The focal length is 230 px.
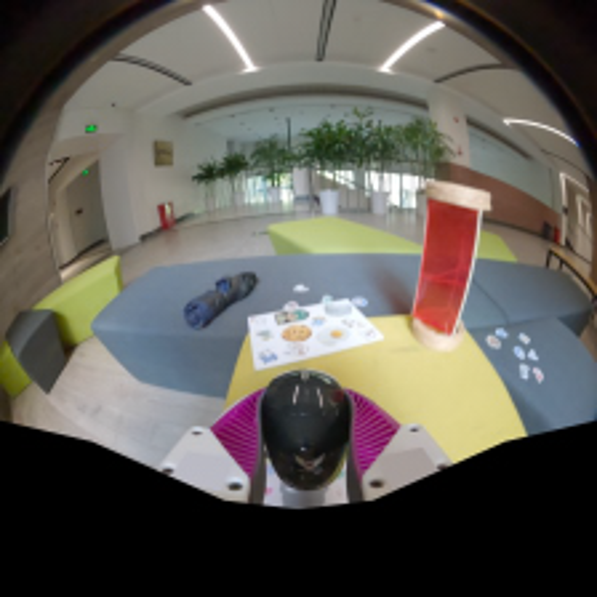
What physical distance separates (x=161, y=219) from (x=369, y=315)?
5.37 meters

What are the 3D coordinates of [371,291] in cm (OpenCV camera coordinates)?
(19.1, -1.6, 59.1)

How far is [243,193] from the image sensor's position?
18.822 ft

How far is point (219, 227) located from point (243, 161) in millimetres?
2913

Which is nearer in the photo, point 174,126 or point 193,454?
point 193,454

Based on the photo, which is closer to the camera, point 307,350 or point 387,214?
point 307,350

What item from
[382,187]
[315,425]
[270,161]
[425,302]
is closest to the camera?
[315,425]

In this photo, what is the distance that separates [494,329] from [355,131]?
384.9 centimetres

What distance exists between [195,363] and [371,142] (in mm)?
3993

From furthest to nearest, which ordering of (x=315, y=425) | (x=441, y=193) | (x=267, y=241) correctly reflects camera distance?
(x=267, y=241) > (x=441, y=193) > (x=315, y=425)

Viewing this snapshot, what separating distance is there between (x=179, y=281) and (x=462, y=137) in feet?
16.75

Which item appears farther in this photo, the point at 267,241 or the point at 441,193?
the point at 267,241

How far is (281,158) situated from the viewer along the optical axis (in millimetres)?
5263

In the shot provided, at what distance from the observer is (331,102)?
410.6 centimetres

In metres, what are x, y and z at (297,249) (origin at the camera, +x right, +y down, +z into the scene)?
(-0.008, -0.221, 1.046)

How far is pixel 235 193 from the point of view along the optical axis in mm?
5636

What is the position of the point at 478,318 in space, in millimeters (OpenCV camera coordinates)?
(457, 53, 460)

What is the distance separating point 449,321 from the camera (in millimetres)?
308

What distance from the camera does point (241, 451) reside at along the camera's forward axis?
81 millimetres

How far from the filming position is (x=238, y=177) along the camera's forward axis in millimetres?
5544

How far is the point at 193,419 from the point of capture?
667 mm

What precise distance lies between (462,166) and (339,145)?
2628 millimetres

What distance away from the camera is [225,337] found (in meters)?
0.49
